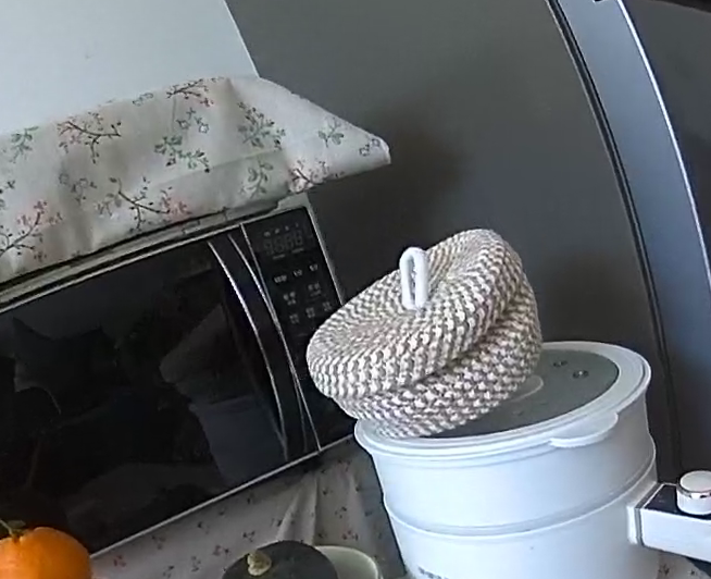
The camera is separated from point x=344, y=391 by 424 mm.
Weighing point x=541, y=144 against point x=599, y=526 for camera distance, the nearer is point x=599, y=526.
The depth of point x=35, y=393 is 522 mm.
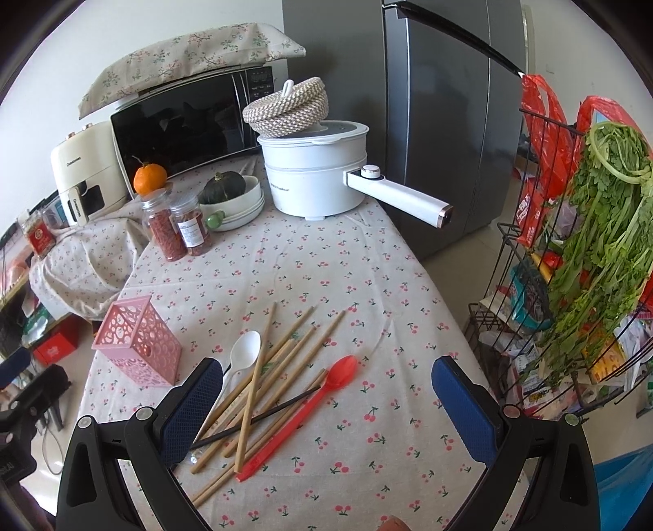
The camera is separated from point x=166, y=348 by 266 mm.
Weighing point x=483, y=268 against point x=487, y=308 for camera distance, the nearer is point x=487, y=308.
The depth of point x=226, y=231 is 509 mm.
